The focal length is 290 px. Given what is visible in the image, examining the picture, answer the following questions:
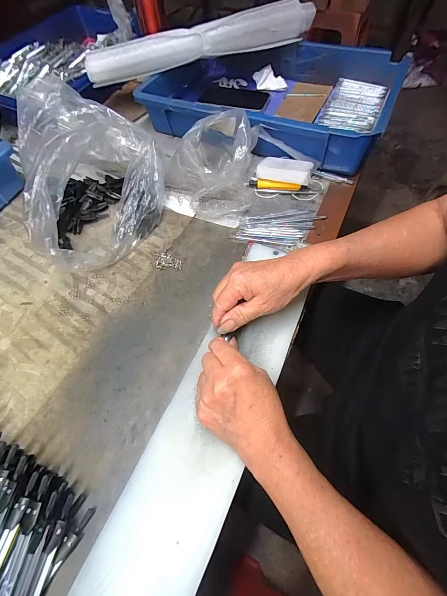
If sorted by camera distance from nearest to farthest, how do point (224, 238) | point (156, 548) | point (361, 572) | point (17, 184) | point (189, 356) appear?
1. point (361, 572)
2. point (156, 548)
3. point (189, 356)
4. point (224, 238)
5. point (17, 184)

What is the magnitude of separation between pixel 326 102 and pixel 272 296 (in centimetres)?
47.9

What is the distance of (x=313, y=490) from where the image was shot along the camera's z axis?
23.0 cm

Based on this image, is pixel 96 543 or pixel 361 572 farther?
pixel 96 543

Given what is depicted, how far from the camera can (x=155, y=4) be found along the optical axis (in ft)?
1.748

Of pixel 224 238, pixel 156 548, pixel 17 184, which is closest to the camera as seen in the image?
pixel 156 548

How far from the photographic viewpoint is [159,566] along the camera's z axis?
247mm

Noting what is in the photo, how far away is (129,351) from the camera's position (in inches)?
13.64

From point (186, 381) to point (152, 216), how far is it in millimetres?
243

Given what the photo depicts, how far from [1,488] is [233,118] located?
50.8cm

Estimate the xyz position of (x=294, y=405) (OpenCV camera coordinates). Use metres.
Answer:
(0.214, 0.324, 0.886)

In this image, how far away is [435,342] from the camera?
0.229m

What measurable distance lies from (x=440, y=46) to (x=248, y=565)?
230.0 cm

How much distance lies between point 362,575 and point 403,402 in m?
0.123

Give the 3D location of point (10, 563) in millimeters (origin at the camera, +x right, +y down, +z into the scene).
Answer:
(-172, 213, 243)

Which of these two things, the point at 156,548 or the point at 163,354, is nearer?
the point at 156,548

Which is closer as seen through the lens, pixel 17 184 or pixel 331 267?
pixel 331 267

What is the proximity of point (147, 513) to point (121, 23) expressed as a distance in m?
0.847

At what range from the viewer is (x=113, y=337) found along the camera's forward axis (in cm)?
35.6

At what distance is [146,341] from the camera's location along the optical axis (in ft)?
1.153

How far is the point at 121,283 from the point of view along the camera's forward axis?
39.4 cm

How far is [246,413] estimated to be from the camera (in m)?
0.251

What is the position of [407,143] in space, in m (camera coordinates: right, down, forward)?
(0.877, -0.739, 1.319)
